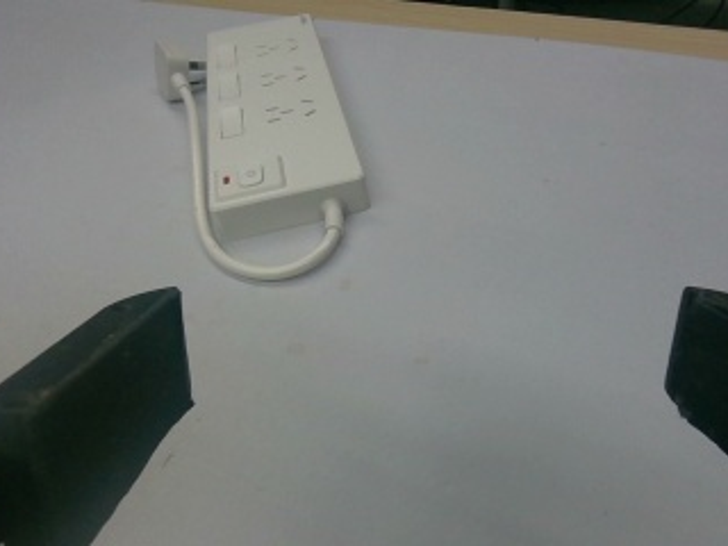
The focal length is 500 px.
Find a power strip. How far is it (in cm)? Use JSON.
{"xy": [285, 162], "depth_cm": 28.1}
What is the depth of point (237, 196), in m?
0.266
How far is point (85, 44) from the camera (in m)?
0.455
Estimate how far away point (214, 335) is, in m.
0.239
